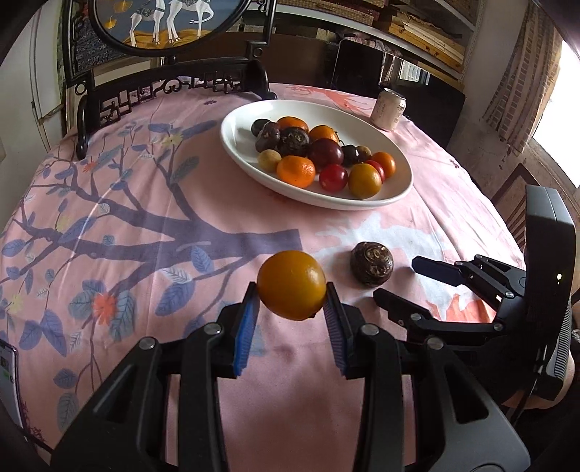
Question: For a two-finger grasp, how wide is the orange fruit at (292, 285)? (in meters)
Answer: Approximately 0.036 m

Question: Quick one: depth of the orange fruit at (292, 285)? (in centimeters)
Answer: Approximately 10.3 cm

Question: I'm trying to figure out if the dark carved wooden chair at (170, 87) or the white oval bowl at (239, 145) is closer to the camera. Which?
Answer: The white oval bowl

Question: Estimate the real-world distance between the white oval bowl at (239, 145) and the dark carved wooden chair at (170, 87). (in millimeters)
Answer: Approximately 239 mm

